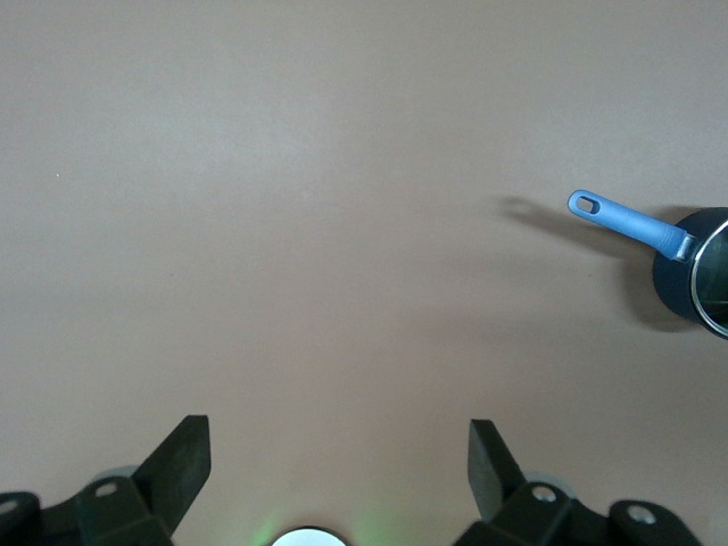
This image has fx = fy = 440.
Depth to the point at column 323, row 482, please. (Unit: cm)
68.7

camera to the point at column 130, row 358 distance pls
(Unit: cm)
65.8

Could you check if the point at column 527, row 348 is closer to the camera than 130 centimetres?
Yep

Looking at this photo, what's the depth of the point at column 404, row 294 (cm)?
62.8

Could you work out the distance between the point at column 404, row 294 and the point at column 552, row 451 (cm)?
33.2

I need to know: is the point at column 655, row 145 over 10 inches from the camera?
Yep

